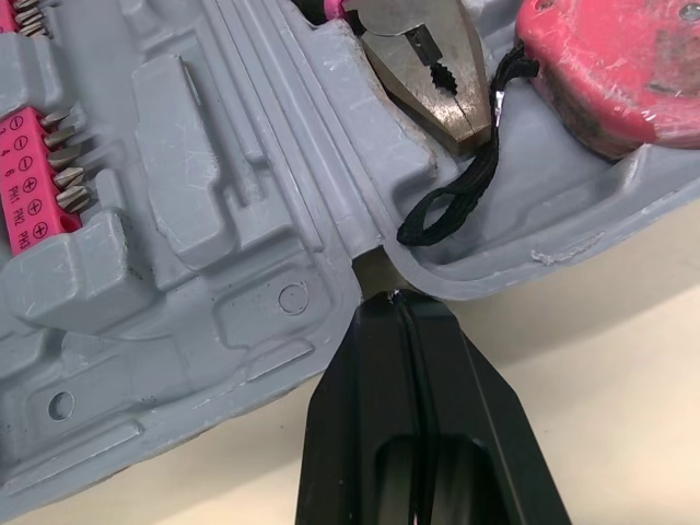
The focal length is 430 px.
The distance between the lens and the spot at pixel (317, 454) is 6.1 centimeters.
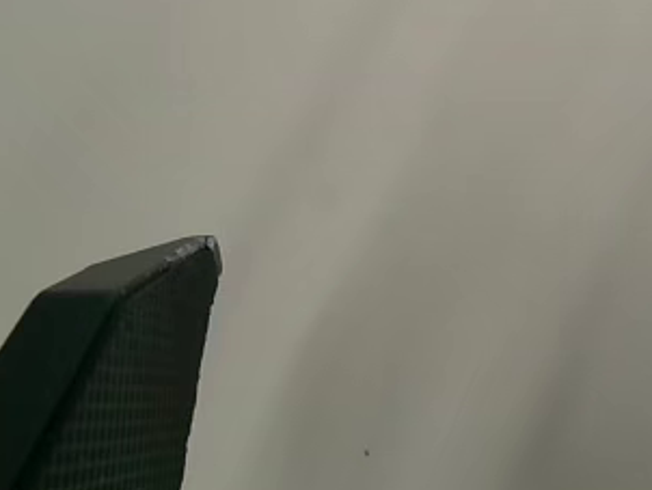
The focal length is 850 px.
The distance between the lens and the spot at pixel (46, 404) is 6.5 centimeters.
